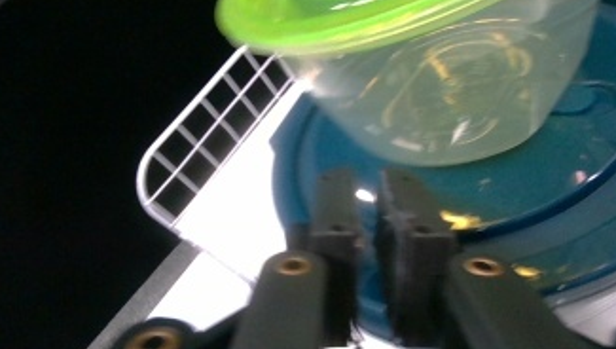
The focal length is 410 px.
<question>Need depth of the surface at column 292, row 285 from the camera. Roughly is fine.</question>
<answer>roughly 7 cm</answer>
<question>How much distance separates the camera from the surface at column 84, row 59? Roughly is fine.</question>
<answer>roughly 100 cm</answer>
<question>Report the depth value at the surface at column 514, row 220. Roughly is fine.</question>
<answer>roughly 11 cm</answer>
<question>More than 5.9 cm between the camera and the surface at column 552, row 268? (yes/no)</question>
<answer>yes</answer>
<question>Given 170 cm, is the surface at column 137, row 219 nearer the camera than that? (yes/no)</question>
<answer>yes</answer>
